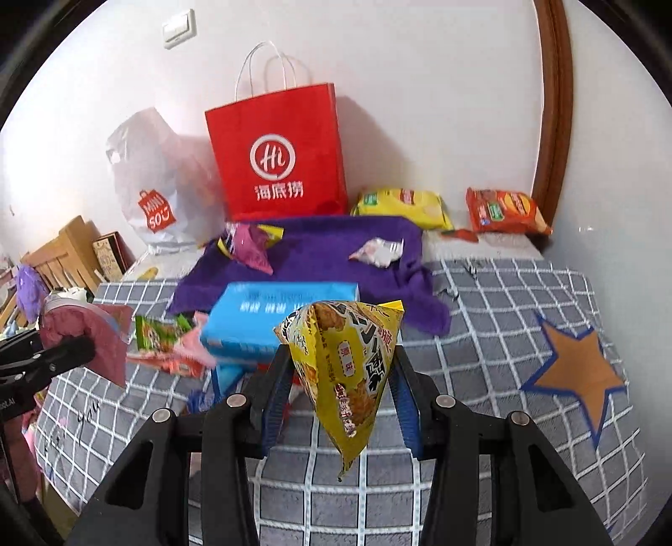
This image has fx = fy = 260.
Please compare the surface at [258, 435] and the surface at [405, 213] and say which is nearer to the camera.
The surface at [258, 435]

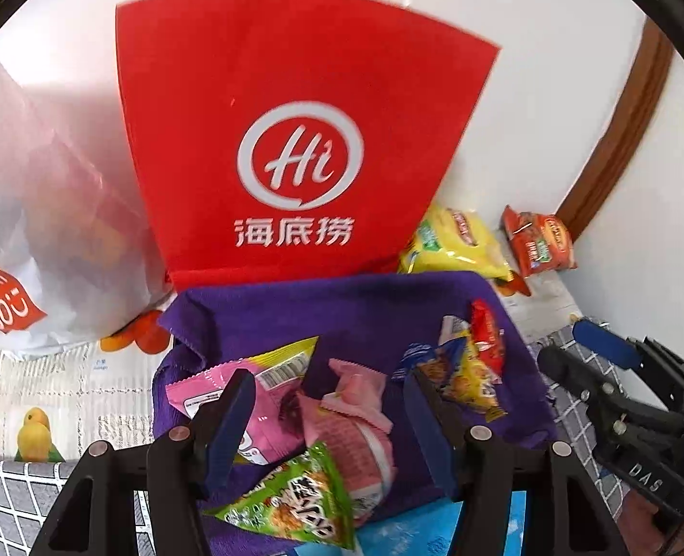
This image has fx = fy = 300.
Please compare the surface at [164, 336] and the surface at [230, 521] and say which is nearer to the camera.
The surface at [230, 521]

